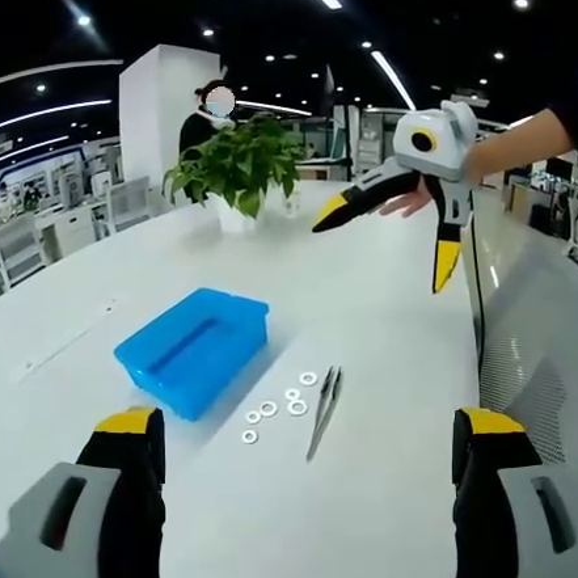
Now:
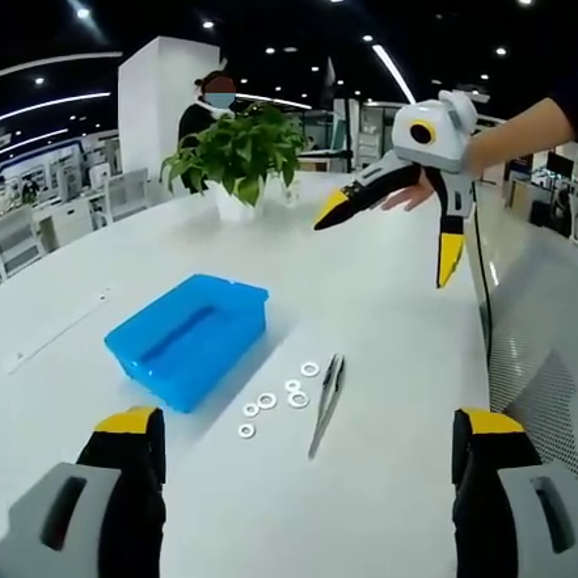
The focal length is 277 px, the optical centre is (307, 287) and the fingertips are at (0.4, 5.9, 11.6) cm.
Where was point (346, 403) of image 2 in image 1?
[343, 410]
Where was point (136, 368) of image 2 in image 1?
[144, 378]
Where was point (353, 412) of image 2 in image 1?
[351, 418]
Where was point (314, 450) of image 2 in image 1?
[311, 454]
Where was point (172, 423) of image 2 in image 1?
[178, 429]
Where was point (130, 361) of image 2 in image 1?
[137, 370]
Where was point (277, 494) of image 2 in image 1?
[277, 495]
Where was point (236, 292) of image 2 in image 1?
[238, 306]
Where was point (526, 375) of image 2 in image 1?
[520, 380]
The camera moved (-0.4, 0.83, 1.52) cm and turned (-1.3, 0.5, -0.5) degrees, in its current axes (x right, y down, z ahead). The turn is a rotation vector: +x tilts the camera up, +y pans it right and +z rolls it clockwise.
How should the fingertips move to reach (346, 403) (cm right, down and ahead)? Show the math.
In image 1: (343, 410)
Lens distortion: small
With the camera's turn undone = (343, 410) rotated by (1.3, -0.5, 0.5) degrees = (339, 403)
Parallax in x = 339 - 346 = -7 px, too small to triangulate
Depth ≈ 24.3 cm
Right of the camera ≈ 3.7 cm
Down from the camera ≈ 10.8 cm
Offset = (right, down, depth) - fingertips = (3.7, 10.8, 24.3) - (0.4, 5.9, 11.6) = (3.3, 4.9, 12.7) cm
Would closing now pinch that exact spot? no
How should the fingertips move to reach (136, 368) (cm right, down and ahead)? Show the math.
In image 1: (144, 378)
Lens distortion: too large to triangulate
Depth ≈ 21.3 cm
Right of the camera ≈ -15.7 cm
Down from the camera ≈ 7.5 cm
Offset = (right, down, depth) - fingertips = (-15.7, 7.5, 21.3) - (0.4, 5.9, 11.6) = (-16.1, 1.6, 9.7) cm
Would closing now pinch that exact spot? no
